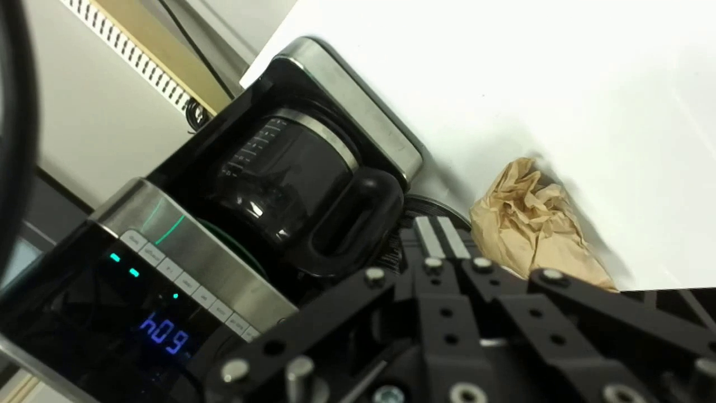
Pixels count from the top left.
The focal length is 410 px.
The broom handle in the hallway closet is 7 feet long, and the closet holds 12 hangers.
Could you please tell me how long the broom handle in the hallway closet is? The broom handle is 7 feet long.
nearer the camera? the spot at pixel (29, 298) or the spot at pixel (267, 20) The spot at pixel (29, 298).
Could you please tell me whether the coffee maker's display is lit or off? The coffee maker's display is lit.
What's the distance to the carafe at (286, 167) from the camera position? 37.3 cm.
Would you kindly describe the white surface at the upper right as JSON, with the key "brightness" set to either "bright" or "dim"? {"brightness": "bright"}
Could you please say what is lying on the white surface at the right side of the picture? It is a crumpled piece of brown paper, possibly a bag.
